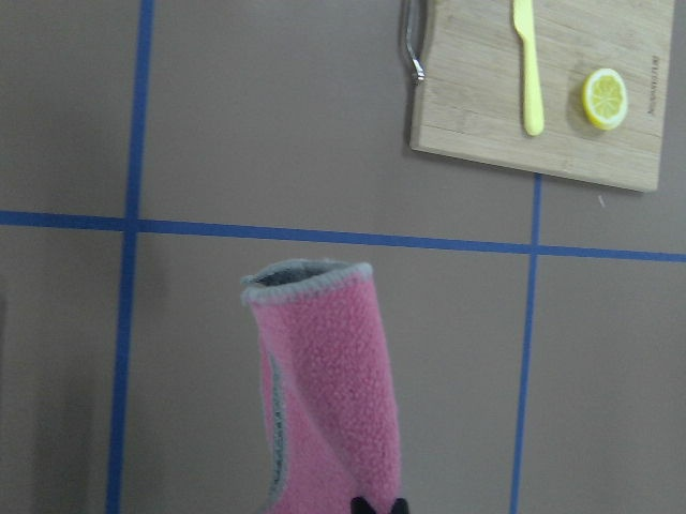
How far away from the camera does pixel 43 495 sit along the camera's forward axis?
36.7cm

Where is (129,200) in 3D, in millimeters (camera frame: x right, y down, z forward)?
(-164, -45, 383)

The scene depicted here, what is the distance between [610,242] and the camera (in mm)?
579

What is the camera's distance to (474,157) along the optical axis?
488mm

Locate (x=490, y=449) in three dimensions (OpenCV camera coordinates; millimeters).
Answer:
(154, 199, 523)

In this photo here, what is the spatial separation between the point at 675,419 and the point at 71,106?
0.751 meters

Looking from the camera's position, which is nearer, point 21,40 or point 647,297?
point 21,40

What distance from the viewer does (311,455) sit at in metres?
0.167

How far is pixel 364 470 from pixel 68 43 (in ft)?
1.215

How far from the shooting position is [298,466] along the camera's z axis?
0.561 feet

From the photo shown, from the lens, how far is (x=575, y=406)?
56.7cm

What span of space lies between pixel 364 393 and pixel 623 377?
21.96 inches

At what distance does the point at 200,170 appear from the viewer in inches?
15.84

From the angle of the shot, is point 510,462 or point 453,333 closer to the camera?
point 453,333

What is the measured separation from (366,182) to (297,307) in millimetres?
317

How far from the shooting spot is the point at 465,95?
0.477 meters

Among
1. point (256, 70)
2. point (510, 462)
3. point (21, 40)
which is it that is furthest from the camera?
point (510, 462)

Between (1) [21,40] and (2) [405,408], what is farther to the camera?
(2) [405,408]

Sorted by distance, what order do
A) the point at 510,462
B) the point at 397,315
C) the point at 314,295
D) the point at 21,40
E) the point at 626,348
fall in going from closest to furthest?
the point at 314,295 < the point at 21,40 < the point at 397,315 < the point at 510,462 < the point at 626,348

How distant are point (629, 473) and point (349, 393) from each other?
0.611m

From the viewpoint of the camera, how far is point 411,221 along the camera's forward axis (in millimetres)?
477

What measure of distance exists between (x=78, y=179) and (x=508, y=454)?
0.487 metres

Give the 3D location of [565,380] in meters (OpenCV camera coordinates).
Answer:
(0.249, 0.136, 0.560)
